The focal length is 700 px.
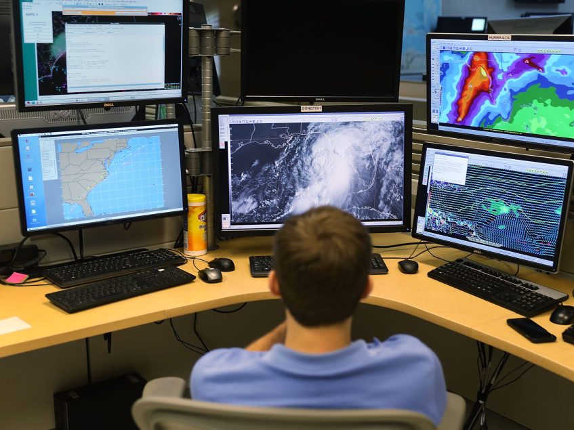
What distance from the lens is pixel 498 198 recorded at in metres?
2.03

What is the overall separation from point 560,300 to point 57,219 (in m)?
1.44

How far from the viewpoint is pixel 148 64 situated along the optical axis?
7.02ft

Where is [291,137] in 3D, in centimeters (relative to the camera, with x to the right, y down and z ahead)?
(2, -25, 221)

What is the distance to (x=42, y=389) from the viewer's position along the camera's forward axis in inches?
92.4

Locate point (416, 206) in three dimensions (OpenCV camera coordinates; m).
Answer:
(0.41, -0.03, 2.23)

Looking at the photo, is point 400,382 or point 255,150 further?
point 255,150

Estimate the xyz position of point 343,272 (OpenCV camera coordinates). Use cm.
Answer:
(9, 9, 106)

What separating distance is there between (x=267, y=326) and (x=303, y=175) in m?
0.89

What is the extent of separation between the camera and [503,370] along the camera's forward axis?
2.44 meters

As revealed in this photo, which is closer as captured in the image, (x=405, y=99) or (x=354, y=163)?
(x=354, y=163)

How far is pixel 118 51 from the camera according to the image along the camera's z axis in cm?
207

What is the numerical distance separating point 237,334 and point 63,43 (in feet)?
4.50

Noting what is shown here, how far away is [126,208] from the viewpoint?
7.08 feet

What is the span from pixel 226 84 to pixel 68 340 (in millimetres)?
1832

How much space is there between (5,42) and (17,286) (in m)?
0.74

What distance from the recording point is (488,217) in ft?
6.76

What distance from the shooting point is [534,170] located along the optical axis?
6.41 ft

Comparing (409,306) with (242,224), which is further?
(242,224)

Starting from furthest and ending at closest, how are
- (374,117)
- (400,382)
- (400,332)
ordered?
(400,332), (374,117), (400,382)

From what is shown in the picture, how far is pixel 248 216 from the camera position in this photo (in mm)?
2240

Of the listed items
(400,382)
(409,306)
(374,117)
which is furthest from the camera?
(374,117)

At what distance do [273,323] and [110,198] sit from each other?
1.04 m
